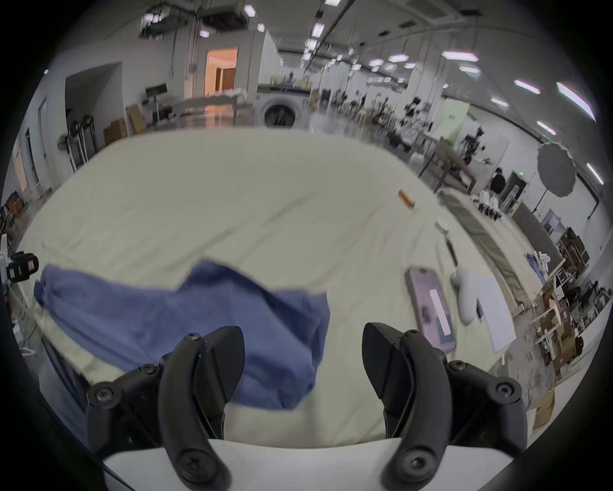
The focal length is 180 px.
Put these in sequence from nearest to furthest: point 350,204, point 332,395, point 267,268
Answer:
point 332,395 < point 267,268 < point 350,204

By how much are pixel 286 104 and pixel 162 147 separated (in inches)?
62.13

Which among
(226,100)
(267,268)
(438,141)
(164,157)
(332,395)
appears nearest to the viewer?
(332,395)

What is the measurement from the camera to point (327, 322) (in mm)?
224

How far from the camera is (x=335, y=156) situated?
67.2 cm

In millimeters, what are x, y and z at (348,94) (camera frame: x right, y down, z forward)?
(1634, -5982, 5426)

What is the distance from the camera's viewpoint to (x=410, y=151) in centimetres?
420.7

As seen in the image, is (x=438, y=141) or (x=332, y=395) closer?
(x=332, y=395)

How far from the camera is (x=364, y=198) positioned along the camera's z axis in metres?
0.474

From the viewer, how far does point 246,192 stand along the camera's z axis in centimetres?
40.1

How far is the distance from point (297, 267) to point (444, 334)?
281 mm

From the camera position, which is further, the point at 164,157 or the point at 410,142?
the point at 410,142

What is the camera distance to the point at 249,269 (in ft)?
0.886

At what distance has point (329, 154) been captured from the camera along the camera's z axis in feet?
2.219

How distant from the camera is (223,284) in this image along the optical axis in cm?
21.8

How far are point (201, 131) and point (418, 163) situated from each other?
14.779ft

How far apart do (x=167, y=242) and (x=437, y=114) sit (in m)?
7.793

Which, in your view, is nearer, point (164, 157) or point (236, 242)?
point (236, 242)

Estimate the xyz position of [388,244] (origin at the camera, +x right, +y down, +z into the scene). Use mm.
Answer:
(173, -4, 362)

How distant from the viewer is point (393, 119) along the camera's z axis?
577.9 cm

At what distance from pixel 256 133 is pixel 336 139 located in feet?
1.426

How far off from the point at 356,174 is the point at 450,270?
0.427 metres

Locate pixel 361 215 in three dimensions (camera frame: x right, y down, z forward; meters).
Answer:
(0.128, -0.071, 0.412)
